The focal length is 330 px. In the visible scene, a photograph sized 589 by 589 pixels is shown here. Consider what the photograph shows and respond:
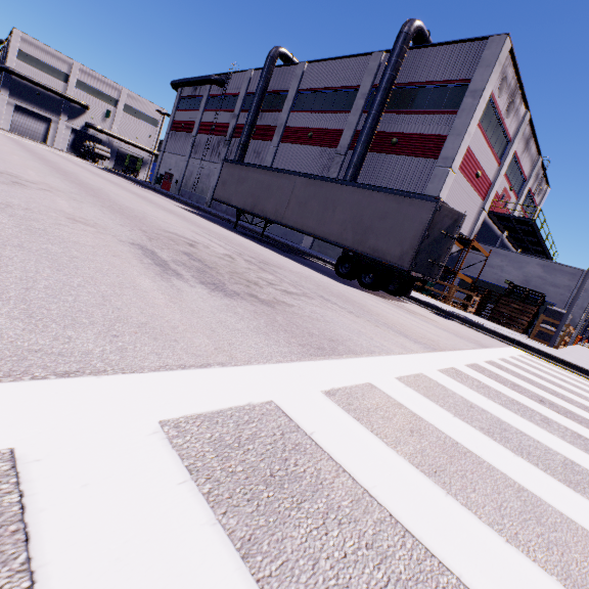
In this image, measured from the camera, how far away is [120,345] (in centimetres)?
229

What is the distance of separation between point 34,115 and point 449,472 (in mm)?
75339

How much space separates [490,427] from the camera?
3.40 m

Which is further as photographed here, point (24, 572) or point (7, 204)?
point (7, 204)

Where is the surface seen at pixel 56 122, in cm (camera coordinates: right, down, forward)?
(-4177, -3029, 5571)

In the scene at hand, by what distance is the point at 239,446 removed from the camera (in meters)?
1.77

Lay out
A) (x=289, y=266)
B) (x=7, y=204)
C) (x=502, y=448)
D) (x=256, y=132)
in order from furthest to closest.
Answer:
(x=256, y=132) > (x=289, y=266) > (x=7, y=204) > (x=502, y=448)

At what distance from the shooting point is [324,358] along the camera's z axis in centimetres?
357

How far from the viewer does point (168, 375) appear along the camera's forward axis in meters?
2.15

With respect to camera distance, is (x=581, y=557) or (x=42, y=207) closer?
(x=581, y=557)

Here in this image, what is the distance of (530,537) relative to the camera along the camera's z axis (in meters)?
1.95

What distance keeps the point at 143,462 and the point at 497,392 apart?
16.6 feet

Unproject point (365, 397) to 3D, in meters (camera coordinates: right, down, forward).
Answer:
(0.64, 0.92, 2.98)

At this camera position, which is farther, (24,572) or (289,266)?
(289,266)

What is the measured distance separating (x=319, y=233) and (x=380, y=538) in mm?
14098

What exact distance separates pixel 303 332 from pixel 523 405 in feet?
10.9

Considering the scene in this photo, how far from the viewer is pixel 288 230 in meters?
27.4

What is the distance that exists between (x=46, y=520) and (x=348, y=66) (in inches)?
1206

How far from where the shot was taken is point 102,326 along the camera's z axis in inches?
96.1

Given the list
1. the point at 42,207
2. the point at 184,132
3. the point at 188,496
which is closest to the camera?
the point at 188,496

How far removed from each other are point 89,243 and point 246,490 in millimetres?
4334

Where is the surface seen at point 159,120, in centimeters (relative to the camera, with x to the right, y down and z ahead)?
(-2817, -3625, 6623)

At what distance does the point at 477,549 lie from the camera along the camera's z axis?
1.70 meters
